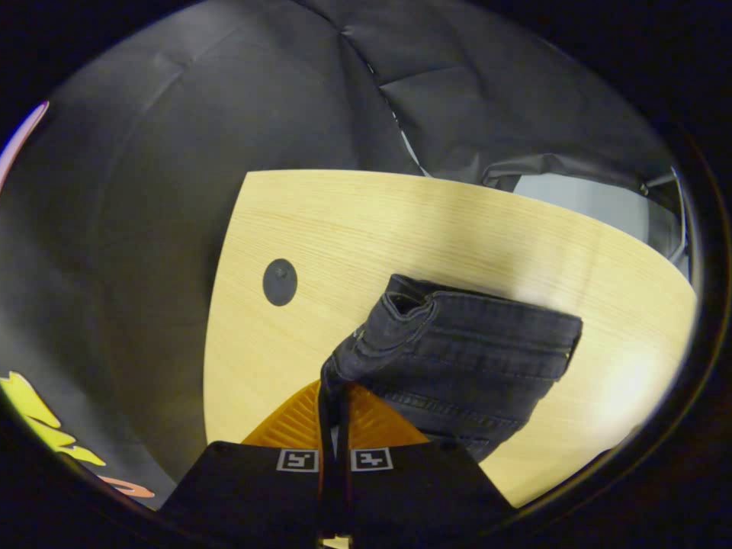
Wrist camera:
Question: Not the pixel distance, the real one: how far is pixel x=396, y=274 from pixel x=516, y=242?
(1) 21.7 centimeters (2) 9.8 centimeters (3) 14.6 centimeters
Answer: (2)

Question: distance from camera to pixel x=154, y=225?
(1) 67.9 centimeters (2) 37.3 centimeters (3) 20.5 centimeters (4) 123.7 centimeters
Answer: (3)

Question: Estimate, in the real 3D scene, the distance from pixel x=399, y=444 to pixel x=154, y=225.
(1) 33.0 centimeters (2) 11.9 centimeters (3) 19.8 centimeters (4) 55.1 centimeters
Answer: (1)

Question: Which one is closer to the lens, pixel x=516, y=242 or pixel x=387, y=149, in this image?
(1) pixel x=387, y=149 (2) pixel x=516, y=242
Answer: (2)

